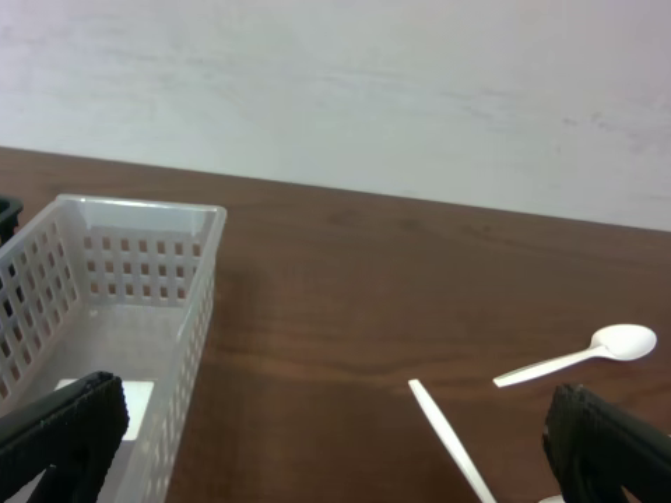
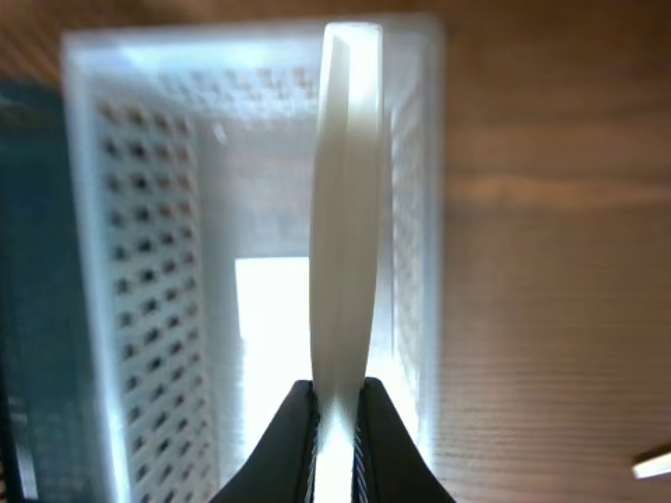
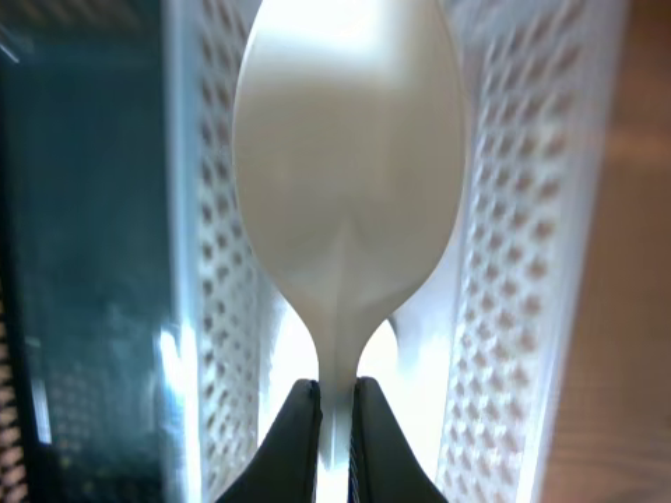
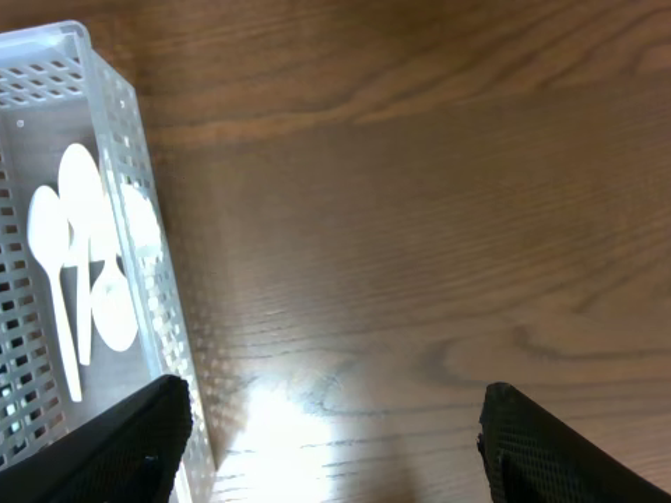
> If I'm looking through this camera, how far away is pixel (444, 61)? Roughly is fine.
Approximately 0.35m.
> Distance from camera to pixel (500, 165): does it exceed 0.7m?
No
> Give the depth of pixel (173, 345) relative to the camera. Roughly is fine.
About 0.32m.
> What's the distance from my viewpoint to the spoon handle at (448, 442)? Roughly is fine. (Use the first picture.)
Roughly 0.30m from the viewpoint.
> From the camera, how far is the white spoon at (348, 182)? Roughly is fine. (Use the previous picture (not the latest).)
I'd estimate 0.08m.
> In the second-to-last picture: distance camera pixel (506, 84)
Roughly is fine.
Somewhere near 0.21m.
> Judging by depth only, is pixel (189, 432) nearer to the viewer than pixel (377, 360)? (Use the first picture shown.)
Yes
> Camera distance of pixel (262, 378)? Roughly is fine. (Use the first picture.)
Maybe 0.32m.
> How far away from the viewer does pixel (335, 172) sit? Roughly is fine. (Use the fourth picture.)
The camera is 0.35m from pixel (335, 172).
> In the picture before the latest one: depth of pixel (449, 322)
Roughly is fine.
0.24m or so.
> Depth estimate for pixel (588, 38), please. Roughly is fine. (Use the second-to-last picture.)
Maybe 0.21m.
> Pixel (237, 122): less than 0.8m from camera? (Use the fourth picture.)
Yes
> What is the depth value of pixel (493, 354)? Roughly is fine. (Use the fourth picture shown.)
Pixel (493, 354) sits about 0.36m away.
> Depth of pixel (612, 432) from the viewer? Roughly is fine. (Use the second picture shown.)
0.25m, roughly.
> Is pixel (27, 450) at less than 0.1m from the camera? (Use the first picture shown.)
Yes
